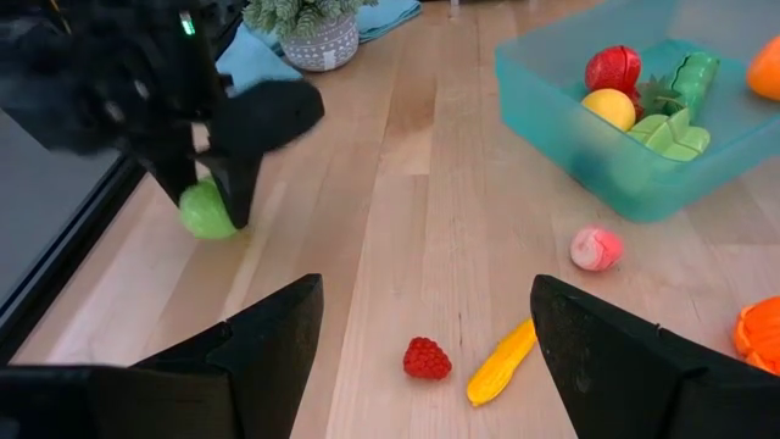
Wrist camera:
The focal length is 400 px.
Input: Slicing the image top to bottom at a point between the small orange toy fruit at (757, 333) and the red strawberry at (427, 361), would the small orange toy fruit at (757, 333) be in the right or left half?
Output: right
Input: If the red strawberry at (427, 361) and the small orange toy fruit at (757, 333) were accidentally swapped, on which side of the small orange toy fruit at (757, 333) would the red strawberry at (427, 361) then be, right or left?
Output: right
